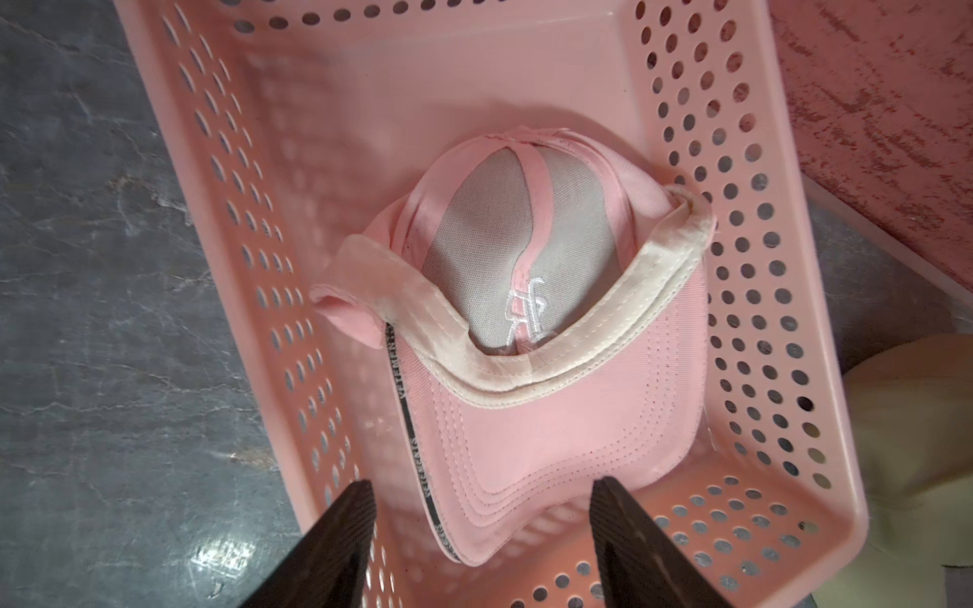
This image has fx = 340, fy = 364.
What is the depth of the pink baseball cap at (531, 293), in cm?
19.0
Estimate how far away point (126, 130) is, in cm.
16.7
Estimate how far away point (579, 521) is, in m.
0.229
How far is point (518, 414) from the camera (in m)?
0.194
